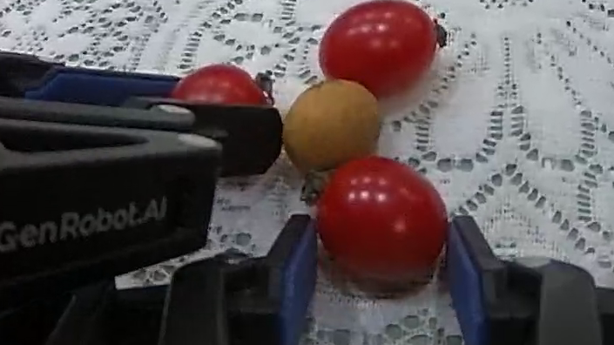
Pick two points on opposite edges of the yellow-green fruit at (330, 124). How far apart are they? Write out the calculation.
Physical size ≈ 2.7 cm
Opposite edges: (284, 133), (380, 116)
Size in the image = √((380 − 284)² + (133 − 116)²) = 97 px
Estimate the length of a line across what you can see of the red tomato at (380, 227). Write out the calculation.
Physical size ≈ 2.7 cm
Opposite edges: (371, 279), (392, 161)
Size in the image = √((392 − 371)² + (279 − 161)²) = 120 px
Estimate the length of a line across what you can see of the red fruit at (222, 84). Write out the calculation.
Physical size ≈ 2.3 cm
Opposite edges: (179, 83), (261, 86)
Size in the image = √((261 − 179)² + (86 − 83)²) = 82 px
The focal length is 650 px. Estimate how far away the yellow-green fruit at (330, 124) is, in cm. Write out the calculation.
Depth = focal length × physical size / size in the image = 650 × 2.7 / 97 = 18.1 cm
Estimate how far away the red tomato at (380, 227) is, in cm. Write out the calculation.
Depth = focal length × physical size / size in the image = 650 × 2.7 / 120 = 14.6 cm
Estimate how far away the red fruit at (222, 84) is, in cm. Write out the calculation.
Depth = focal length × physical size / size in the image = 650 × 2.3 / 82 = 18.2 cm
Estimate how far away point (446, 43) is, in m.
0.213
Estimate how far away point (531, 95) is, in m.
0.198
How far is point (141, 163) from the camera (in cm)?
9.1
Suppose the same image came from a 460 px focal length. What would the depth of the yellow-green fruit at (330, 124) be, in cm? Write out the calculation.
Depth = focal length × physical size / size in the image = 460 × 2.7 / 97 = 12.8 cm
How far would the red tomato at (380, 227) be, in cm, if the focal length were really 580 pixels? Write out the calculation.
Depth = focal length × physical size / size in the image = 580 × 2.7 / 120 = 13.1 cm
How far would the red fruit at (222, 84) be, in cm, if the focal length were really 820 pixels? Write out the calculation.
Depth = focal length × physical size / size in the image = 820 × 2.3 / 82 = 23.0 cm
